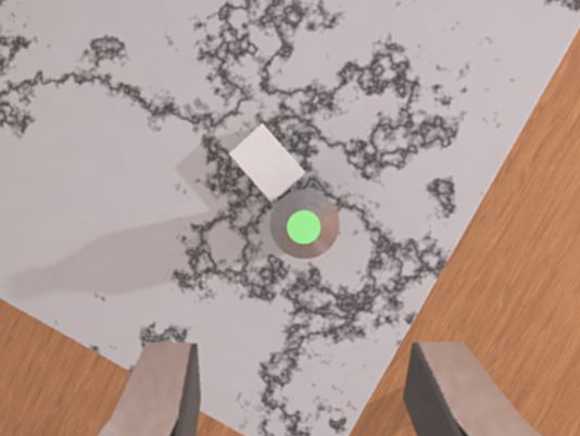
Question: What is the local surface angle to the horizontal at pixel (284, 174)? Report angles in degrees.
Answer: 0

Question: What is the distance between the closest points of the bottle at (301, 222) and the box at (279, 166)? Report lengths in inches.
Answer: 0.3

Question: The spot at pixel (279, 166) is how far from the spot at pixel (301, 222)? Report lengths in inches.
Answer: 5.2

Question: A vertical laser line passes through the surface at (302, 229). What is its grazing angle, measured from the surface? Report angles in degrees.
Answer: 90

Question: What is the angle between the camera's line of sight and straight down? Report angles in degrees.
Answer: 3

